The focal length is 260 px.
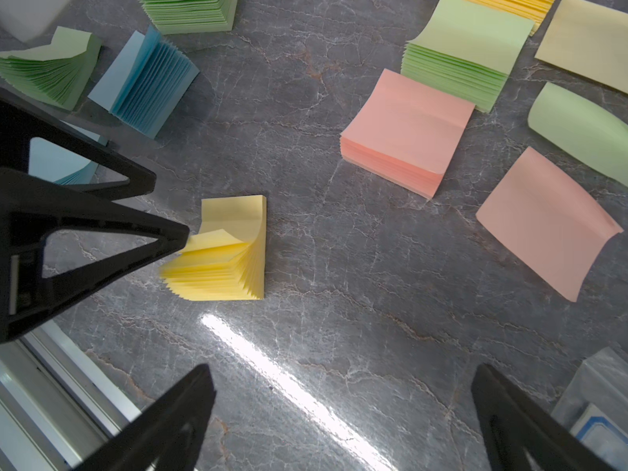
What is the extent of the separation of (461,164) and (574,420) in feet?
0.559

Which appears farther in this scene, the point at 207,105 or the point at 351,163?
the point at 207,105

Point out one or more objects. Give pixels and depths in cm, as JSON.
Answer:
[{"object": "loose pink page", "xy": [545, 219], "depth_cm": 16.8}, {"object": "loose green page", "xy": [582, 134], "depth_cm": 17.2}]

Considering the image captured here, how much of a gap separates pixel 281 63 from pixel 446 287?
0.773 feet

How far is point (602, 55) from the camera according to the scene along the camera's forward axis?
178mm

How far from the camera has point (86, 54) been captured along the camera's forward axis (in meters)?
0.296

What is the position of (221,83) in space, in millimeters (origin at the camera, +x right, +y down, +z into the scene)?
(-89, -139, 266)

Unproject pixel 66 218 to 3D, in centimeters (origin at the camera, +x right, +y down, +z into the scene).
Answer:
(-10.6, -0.7, 12.7)

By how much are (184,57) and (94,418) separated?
0.290m

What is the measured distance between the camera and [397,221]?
0.199m

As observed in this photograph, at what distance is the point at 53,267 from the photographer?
0.270 metres

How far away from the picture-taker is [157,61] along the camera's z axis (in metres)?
0.239

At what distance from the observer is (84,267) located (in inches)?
5.74

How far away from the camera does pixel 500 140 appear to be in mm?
190

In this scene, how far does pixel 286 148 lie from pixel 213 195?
7.5cm

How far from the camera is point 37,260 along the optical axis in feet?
0.407

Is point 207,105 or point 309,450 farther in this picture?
point 207,105

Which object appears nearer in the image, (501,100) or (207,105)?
(501,100)
